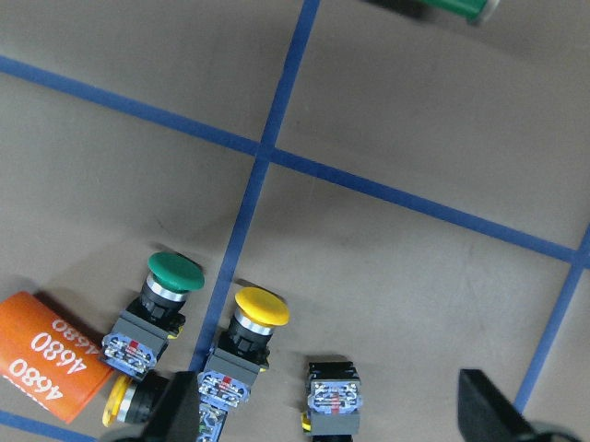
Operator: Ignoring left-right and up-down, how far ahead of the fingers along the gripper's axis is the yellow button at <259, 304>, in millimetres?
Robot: 112 millimetres.
